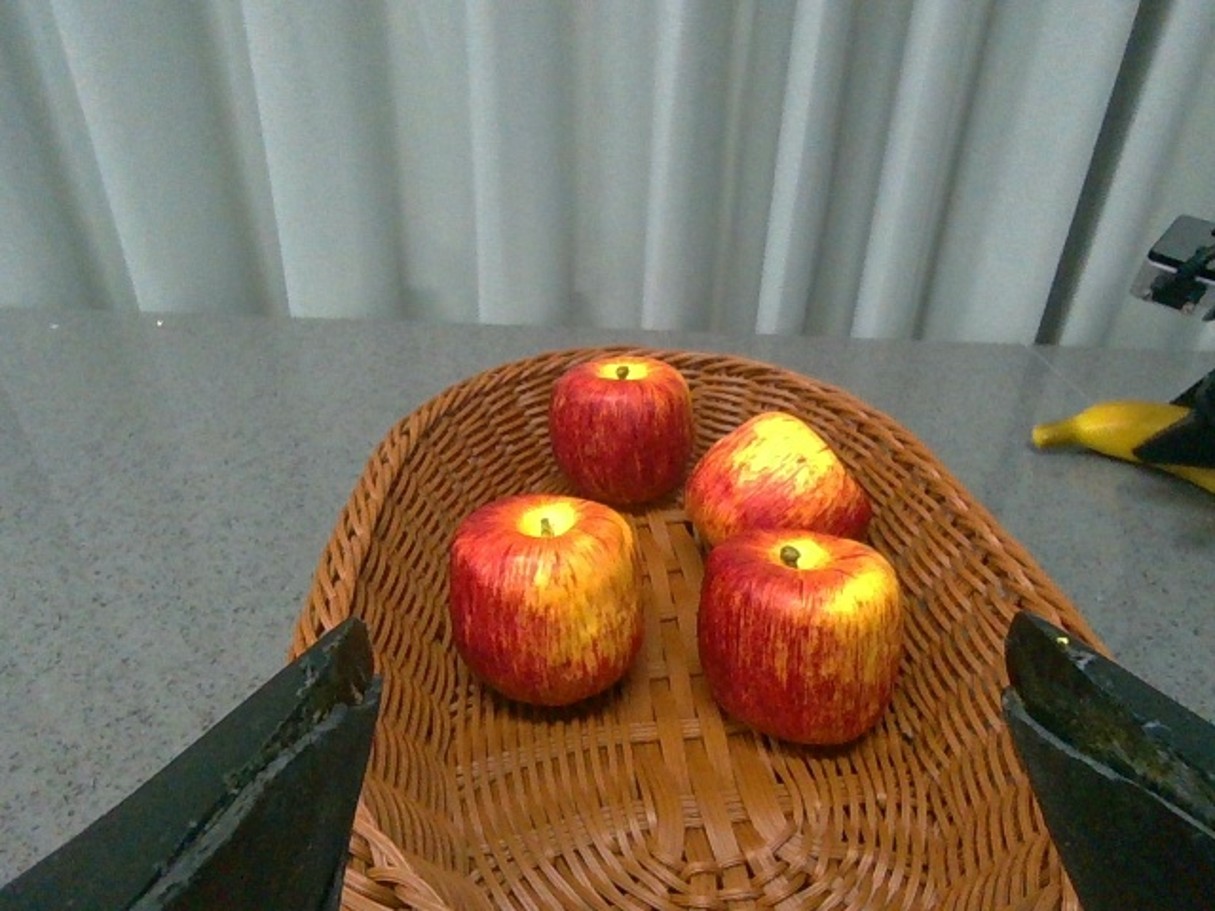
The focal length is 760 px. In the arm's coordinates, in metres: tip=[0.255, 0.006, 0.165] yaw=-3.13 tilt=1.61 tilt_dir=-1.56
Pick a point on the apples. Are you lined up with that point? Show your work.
Apples: pixel (754, 488)
Spot straight below the gripper: below the image
Offset right in the image ≈ 0.050 m
Offset up in the image ≈ 0.173 m
Image right, in the arm's axes = (cos(yaw), sin(yaw)) = (cos(-3.13), sin(-3.13)) = (-1.000, -0.012)
Image up, in the arm's axes = (-sin(yaw), cos(yaw)) = (0.012, -1.000)
Move = offset right × image right + offset up × image up = 0.050 × (-1.000, -0.012) + 0.173 × (0.012, -1.000) = (-0.048, -0.174) m
Target = tip + move = (0.255, 0.006) + (-0.048, -0.174) = (0.207, -0.168) m
Distance to move = √((-0.048)² + (-0.174)²) = 0.180 m
Lined up (within 0.02 m)? 0.180 ≥ 0.02, so no
